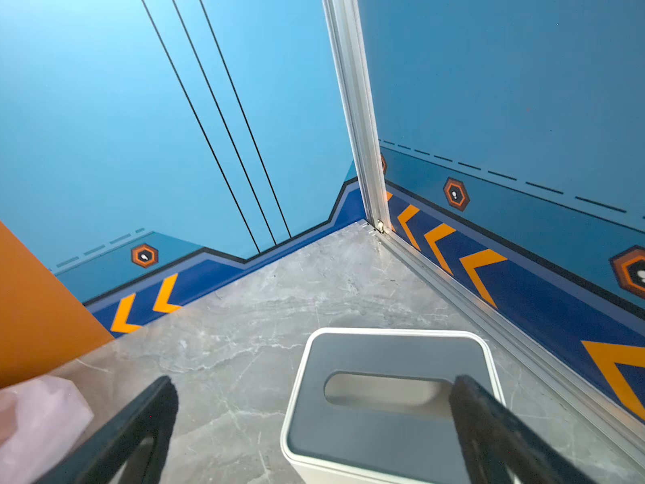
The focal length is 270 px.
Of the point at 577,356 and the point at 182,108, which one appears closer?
the point at 577,356

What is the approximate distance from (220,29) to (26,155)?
1.087ft

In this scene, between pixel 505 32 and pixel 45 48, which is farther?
pixel 45 48

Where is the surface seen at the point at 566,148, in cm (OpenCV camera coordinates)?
(20.8, -7.5, 23.4)

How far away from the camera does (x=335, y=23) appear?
0.433 metres

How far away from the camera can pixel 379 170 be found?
0.547 meters

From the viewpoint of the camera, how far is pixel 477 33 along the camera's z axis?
262 millimetres

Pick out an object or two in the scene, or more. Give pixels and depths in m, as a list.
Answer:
- white box (379, 364): 0.269 m

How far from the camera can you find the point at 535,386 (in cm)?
26.9

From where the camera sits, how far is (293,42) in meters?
0.439

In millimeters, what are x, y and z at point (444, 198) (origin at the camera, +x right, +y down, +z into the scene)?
(180, -61, 406)

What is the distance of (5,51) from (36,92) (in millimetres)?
48

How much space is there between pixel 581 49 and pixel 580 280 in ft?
0.623

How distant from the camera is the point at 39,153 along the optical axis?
1.265 ft

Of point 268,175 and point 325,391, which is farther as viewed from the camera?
point 268,175

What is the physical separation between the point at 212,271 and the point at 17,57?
394 mm

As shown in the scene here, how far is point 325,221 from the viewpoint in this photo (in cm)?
60.5

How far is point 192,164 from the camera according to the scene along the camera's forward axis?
46.3 centimetres
